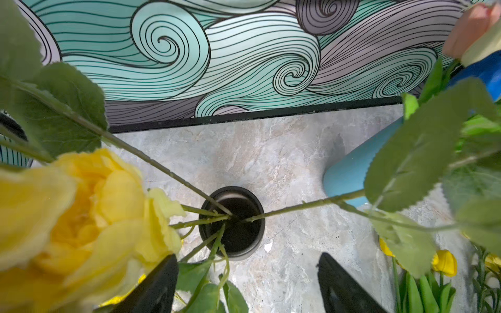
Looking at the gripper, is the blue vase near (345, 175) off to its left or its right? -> right
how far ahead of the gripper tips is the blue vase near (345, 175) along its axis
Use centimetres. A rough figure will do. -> 23
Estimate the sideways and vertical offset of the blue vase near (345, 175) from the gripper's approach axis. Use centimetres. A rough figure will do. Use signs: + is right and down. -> (19, 9)
